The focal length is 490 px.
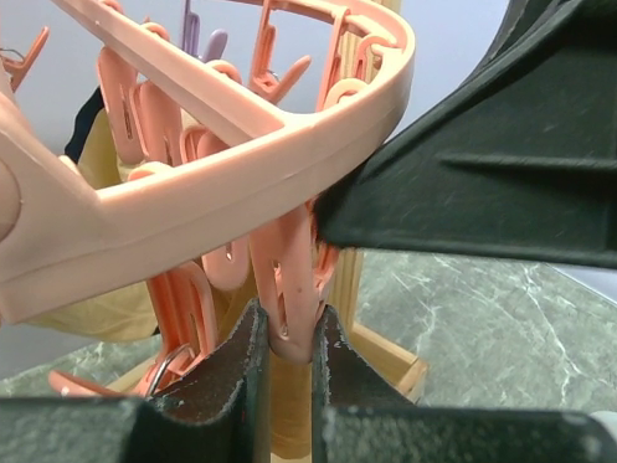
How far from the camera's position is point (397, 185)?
12.0cm

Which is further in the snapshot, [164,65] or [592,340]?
[592,340]

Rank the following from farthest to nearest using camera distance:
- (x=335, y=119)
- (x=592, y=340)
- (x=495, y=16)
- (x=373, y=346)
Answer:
(x=495, y=16), (x=592, y=340), (x=373, y=346), (x=335, y=119)

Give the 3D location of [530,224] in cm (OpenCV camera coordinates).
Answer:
(5.4, -0.2, 11.7)

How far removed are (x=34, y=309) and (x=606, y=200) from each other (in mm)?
125

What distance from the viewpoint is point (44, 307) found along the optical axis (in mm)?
81

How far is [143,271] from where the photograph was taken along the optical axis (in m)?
0.088

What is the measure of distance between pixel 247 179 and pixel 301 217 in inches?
0.95

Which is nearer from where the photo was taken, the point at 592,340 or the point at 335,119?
the point at 335,119

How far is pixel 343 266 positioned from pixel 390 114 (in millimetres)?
396

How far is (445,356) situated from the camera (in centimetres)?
61.2

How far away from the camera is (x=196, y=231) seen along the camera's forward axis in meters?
0.091

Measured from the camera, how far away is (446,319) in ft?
2.208

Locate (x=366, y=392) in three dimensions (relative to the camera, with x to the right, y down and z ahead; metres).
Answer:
(0.010, 0.027, 0.080)

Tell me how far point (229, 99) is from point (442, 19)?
0.690 metres

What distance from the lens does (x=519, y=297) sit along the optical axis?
72.5cm

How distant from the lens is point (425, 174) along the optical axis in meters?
0.120

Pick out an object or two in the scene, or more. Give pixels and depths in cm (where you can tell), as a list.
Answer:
- ring (234, 140)
- pink clip (296, 278): 12.2 cm
